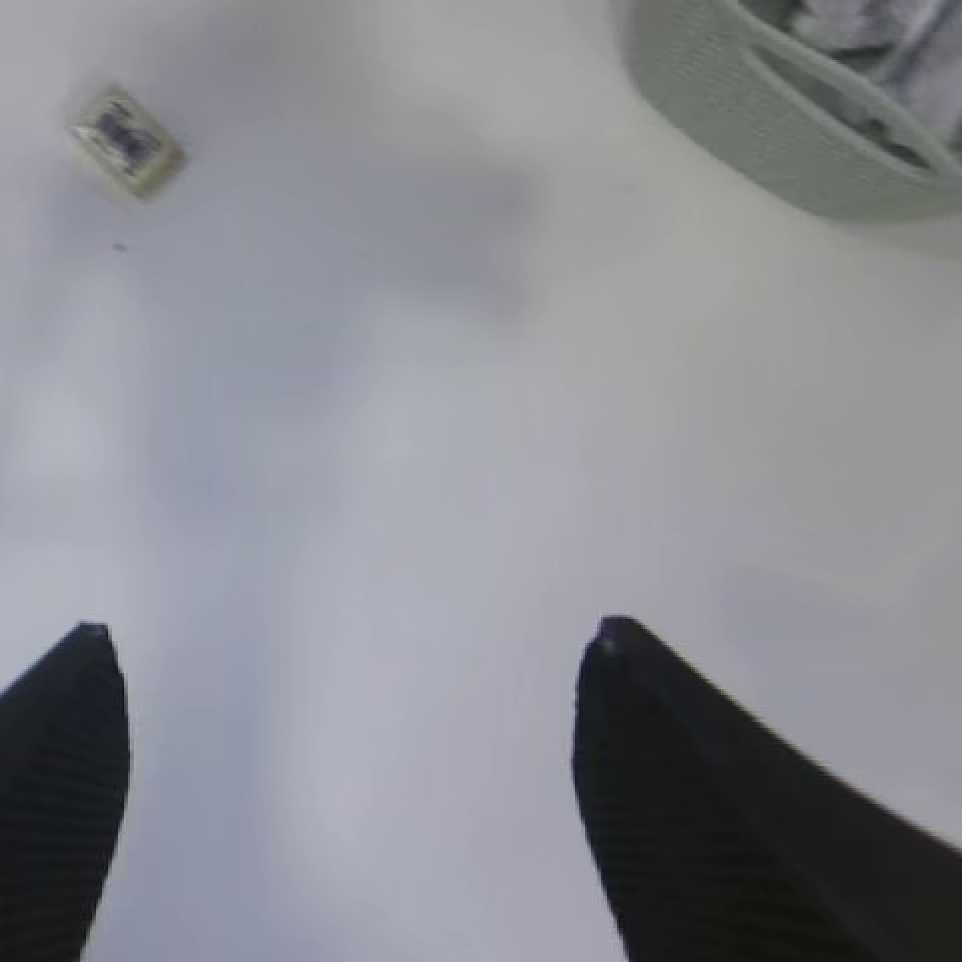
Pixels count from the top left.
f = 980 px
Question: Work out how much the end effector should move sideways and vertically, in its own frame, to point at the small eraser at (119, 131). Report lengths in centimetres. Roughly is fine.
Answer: 7 to the left / 3 up

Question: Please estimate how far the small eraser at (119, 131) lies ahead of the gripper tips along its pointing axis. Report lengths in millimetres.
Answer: 255

